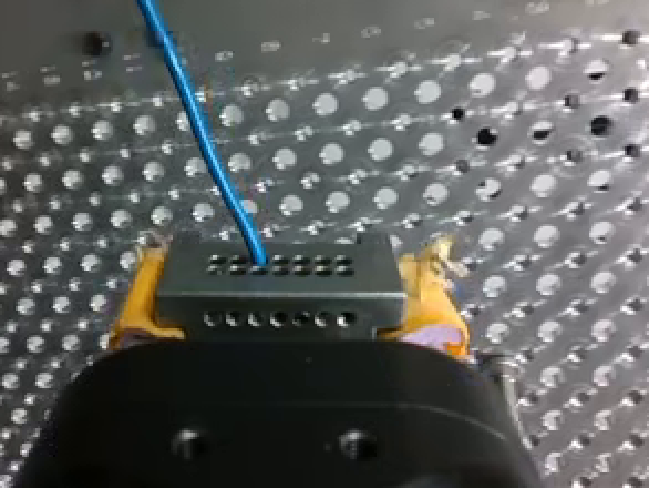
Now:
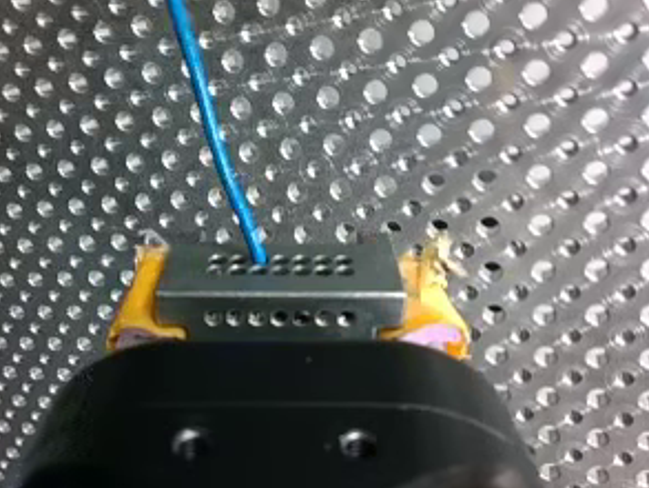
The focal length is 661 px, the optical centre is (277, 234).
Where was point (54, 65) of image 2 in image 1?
out of view
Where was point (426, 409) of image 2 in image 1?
on the gripper
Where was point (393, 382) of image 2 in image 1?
on the gripper
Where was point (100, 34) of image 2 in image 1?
out of view
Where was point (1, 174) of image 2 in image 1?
out of view
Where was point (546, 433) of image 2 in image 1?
out of view
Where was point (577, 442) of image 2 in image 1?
out of view
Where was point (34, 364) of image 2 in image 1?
out of view
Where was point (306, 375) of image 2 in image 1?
on the gripper
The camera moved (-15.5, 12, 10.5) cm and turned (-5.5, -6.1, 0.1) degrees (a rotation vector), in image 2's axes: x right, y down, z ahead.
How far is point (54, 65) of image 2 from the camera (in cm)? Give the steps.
Same point in image 1: out of view, so can't triangulate
Estimated depth ≈ 31.9 cm
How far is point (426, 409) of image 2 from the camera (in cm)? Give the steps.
Same point in image 1: it moves with the camera, so can't triangulate
Estimated depth ≈ 7.8 cm
